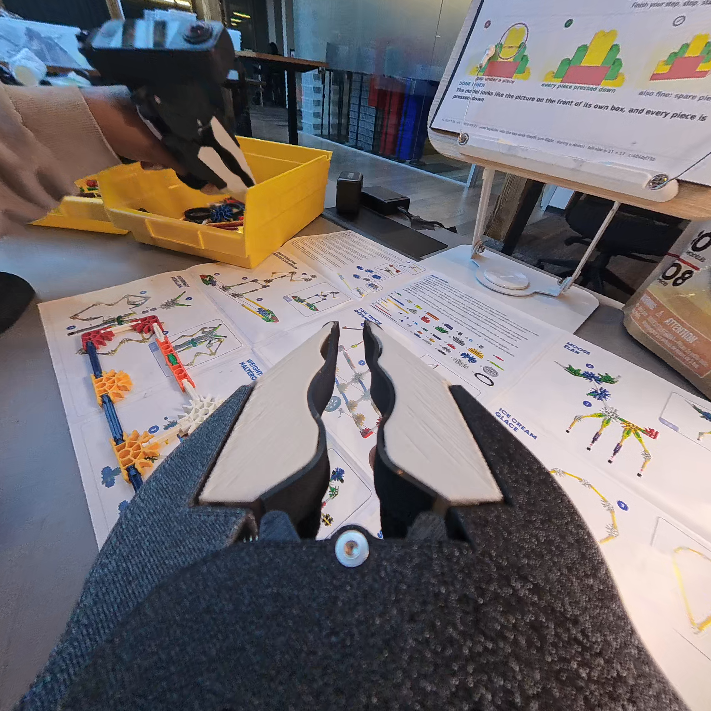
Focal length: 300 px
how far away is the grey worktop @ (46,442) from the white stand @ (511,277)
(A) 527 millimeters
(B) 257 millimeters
A
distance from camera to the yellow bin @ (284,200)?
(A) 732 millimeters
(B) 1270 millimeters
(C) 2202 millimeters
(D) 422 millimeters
D
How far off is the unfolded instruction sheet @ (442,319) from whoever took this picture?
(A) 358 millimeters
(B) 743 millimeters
A
